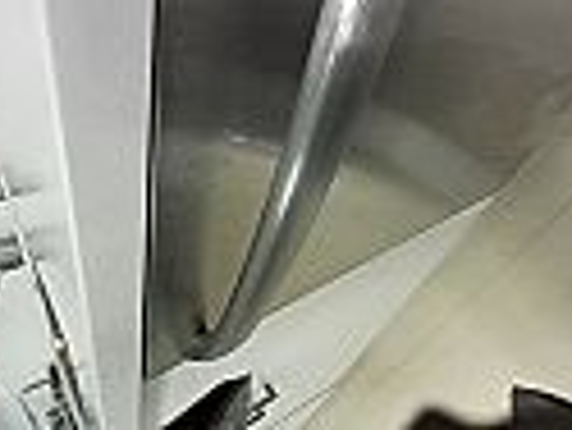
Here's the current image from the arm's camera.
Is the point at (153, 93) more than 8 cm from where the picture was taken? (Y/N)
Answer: Y
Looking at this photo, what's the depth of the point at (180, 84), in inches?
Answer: I'd say 7.1 in.
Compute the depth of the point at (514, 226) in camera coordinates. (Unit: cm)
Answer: About 87.9 cm.
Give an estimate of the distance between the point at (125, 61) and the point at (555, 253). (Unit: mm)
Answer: It's about 924 mm.
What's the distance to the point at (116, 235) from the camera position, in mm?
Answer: That's 221 mm.
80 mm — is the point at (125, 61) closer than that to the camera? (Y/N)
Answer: N
